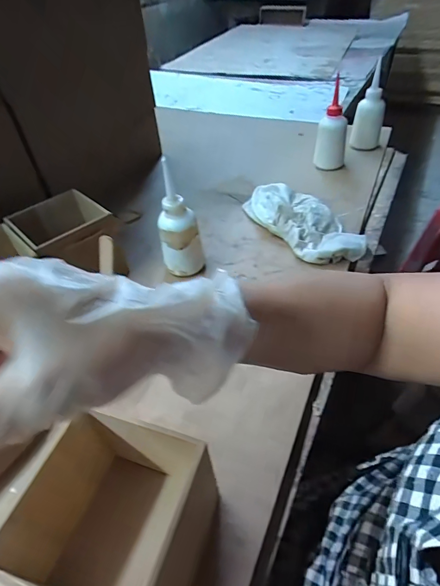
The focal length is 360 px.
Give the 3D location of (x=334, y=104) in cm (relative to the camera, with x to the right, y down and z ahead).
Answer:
(21.4, -35.3, 66.5)

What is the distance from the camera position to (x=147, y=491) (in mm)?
324

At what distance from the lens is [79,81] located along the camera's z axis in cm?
66.7

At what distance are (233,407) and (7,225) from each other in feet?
1.26

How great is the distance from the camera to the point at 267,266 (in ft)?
1.80

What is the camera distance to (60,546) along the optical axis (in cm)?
28.1

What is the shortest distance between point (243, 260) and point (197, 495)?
1.130 ft

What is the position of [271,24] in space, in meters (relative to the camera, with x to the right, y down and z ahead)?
(0.294, -1.544, 2.044)

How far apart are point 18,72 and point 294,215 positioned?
0.56m

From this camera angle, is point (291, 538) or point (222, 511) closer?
point (222, 511)

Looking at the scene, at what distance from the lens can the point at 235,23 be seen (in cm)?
199.6

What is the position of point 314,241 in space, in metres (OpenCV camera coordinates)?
(0.147, -0.080, 0.553)

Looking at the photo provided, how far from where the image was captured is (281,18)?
2.09m

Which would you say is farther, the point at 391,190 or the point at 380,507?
the point at 391,190

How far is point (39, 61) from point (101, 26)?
132 mm

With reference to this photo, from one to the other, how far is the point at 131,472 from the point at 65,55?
2.259ft

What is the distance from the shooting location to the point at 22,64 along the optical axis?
0.63m

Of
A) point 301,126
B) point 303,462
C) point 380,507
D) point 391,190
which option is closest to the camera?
point 380,507

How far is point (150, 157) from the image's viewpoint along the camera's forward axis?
830 millimetres

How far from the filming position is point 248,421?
0.36 metres

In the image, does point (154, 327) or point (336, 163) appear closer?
point (154, 327)

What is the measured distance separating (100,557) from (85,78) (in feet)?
2.42

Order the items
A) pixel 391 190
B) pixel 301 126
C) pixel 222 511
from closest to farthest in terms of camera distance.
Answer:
pixel 222 511 < pixel 391 190 < pixel 301 126
